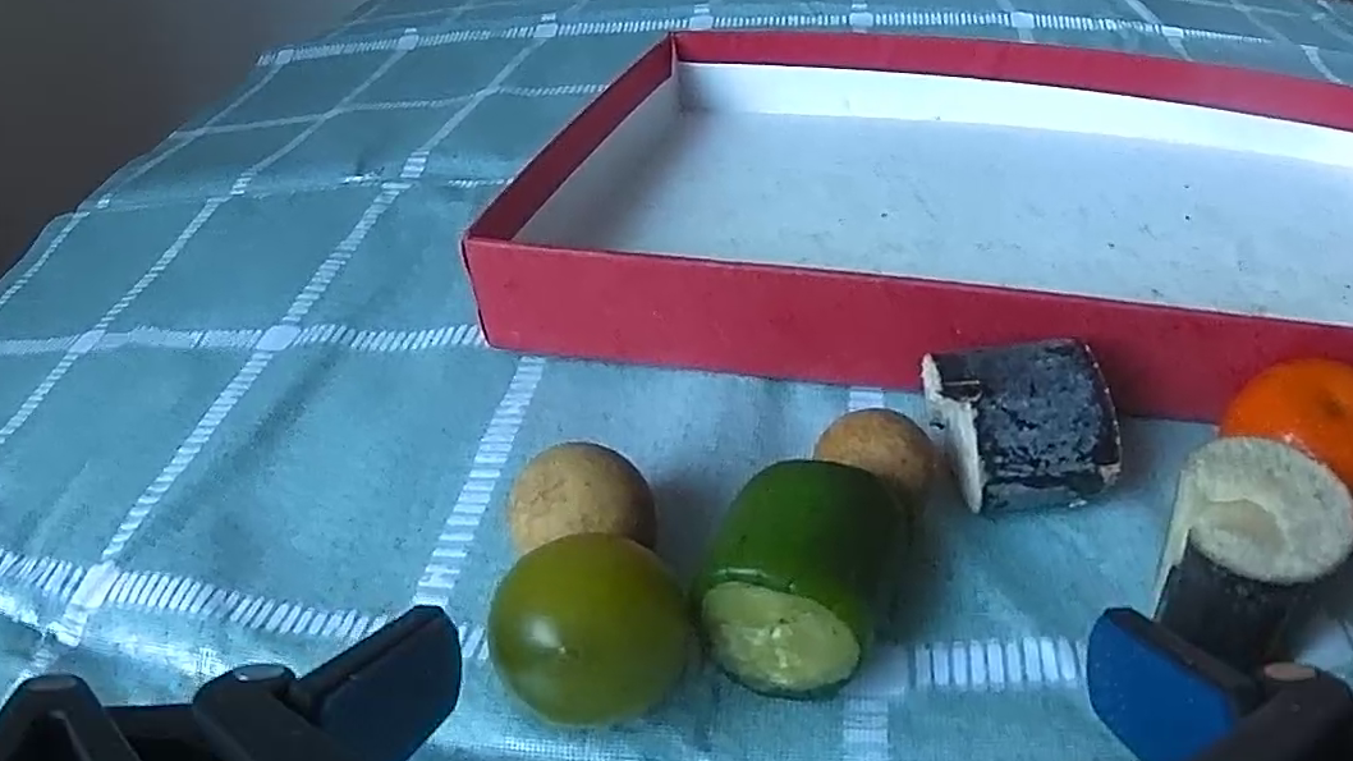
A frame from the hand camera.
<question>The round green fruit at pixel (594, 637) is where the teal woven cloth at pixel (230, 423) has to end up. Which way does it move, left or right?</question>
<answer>right</answer>
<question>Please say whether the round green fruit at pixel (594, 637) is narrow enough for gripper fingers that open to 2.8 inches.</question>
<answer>Yep.</answer>
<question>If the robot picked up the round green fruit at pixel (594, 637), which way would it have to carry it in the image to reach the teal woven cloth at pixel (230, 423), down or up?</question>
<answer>up</answer>
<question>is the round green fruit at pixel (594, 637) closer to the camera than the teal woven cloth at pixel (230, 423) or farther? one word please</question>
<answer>closer</answer>
